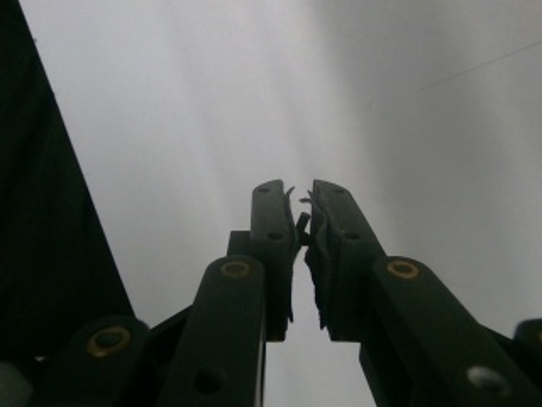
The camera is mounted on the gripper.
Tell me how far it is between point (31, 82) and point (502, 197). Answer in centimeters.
I get 34.7 cm.
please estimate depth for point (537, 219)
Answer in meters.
Roughly 0.211 m.
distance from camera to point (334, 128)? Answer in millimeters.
It's 220 mm away.
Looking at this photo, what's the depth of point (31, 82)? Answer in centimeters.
Close to 29.0 cm.
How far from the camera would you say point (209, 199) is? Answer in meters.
Roughly 0.226 m from the viewpoint.
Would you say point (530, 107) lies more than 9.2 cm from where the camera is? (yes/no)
Yes.
